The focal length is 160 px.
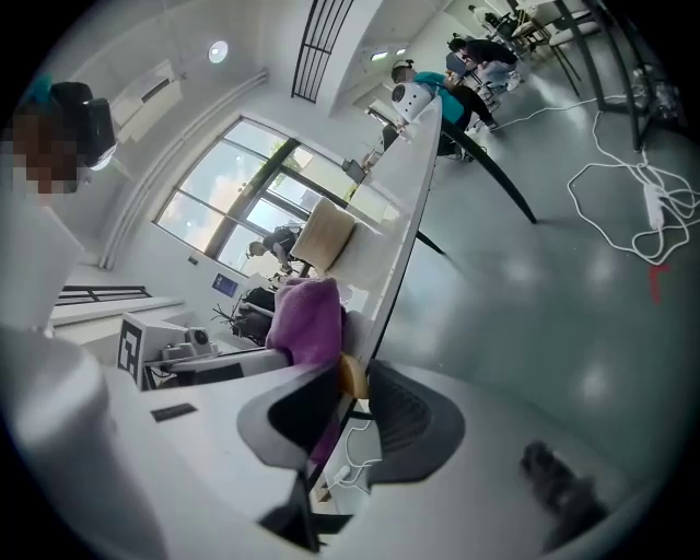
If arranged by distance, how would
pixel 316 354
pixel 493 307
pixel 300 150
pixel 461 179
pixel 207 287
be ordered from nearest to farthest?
pixel 316 354
pixel 493 307
pixel 461 179
pixel 207 287
pixel 300 150

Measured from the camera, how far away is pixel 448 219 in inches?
48.10

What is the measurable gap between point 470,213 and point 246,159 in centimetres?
464.8

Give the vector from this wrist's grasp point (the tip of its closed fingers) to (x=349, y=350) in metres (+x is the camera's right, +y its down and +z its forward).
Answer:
(0.004, 0.008, 0.026)

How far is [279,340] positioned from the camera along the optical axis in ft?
0.393

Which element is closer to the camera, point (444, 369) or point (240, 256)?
point (444, 369)

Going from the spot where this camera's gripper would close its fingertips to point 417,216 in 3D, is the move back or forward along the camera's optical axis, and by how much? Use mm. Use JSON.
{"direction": "forward", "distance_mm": 38}

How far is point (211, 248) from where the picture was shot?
273.8cm

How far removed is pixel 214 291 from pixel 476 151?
375.0 centimetres

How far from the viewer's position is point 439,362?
75.9 cm

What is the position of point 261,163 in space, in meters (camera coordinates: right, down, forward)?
(-2.172, -2.742, 3.219)

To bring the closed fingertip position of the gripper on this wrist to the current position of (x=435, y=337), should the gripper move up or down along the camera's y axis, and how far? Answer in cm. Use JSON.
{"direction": "down", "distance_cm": 28.4}

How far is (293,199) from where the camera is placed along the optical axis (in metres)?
3.498

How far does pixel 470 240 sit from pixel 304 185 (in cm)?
383.6

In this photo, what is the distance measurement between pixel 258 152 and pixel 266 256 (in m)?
2.708

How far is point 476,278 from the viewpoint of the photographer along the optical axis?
2.612 feet

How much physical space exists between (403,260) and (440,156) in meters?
2.686

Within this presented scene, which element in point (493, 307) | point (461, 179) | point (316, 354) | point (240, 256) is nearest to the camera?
point (316, 354)

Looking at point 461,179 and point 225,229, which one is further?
point 225,229

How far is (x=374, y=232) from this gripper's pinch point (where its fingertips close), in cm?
17.6

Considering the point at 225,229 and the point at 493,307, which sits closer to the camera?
the point at 493,307

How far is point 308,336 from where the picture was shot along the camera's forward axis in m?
0.116

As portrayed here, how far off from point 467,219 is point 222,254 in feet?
12.863

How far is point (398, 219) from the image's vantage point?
0.567ft

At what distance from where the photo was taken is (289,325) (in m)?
0.116

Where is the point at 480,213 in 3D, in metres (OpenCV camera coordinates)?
(0.875, -0.441, 0.933)

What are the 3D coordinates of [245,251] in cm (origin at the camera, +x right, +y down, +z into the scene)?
(-220.2, -55.7, 304.7)
